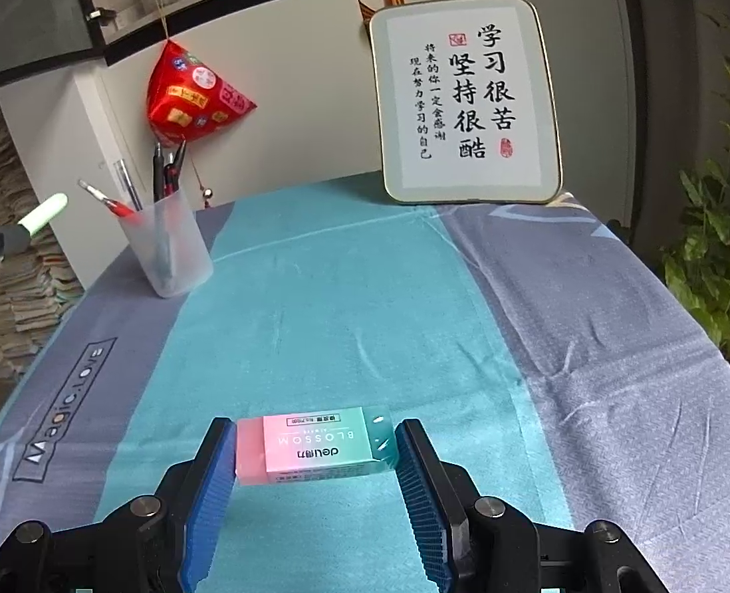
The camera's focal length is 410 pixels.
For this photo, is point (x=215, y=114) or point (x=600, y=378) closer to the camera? point (x=600, y=378)
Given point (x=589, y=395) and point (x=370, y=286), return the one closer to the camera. point (x=589, y=395)
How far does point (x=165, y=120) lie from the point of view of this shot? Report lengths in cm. approx. 53.7cm
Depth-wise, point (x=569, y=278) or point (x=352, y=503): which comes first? point (x=352, y=503)
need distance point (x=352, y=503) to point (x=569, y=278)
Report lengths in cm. approx. 22.2cm
